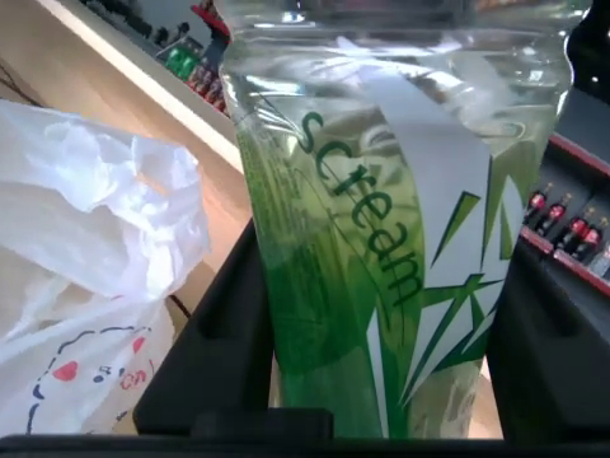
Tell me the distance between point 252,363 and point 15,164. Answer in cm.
Measured point to point, point 252,363 and point 15,164 are 31.3 cm apart.
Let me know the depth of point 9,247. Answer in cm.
The depth of point 9,247 is 33.6 cm.
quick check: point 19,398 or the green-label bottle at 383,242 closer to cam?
Between point 19,398 and the green-label bottle at 383,242, the one more in the foreground is the green-label bottle at 383,242.
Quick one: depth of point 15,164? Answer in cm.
From the lens, point 15,164 is about 31.4 cm away.
